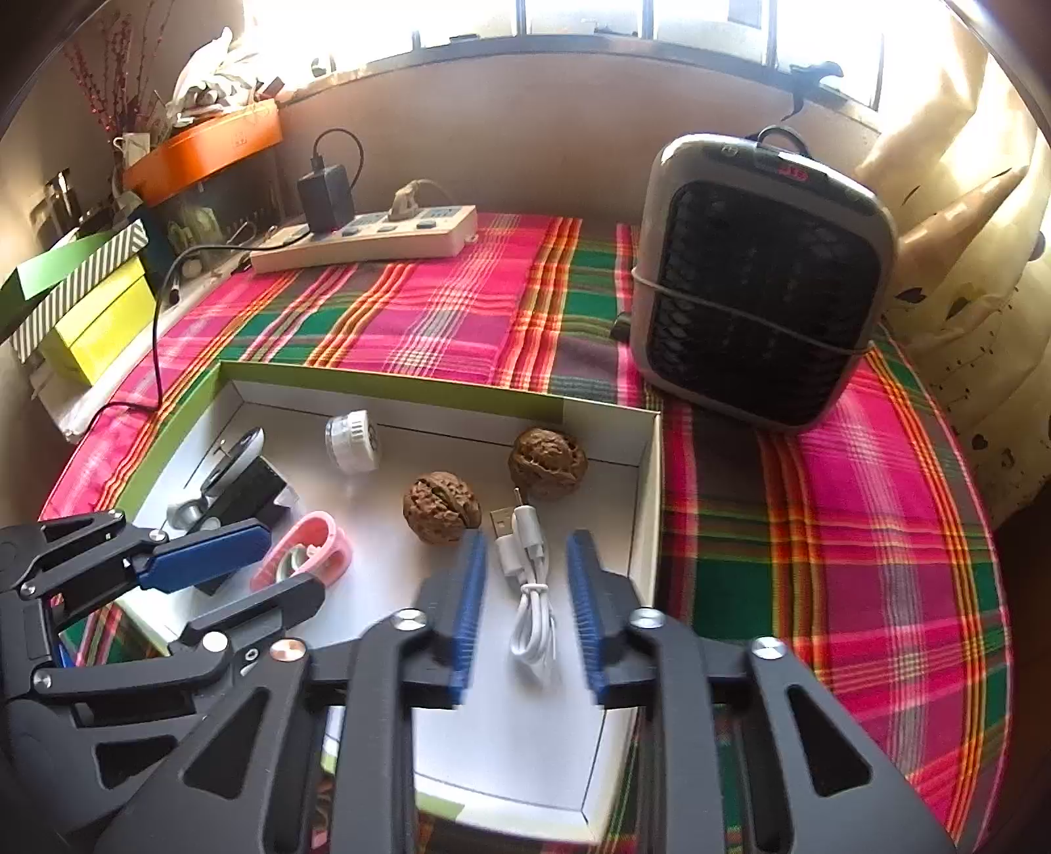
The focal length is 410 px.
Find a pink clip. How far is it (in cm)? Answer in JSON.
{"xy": [330, 558], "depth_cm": 13.4}
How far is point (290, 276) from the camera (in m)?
0.34
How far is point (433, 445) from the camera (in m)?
0.18
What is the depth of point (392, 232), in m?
0.31
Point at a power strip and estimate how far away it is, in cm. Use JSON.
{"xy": [435, 232], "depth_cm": 30.2}
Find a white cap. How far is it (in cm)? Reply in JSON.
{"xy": [352, 440], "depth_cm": 15.6}
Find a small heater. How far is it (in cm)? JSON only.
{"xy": [760, 274], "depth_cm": 13.0}
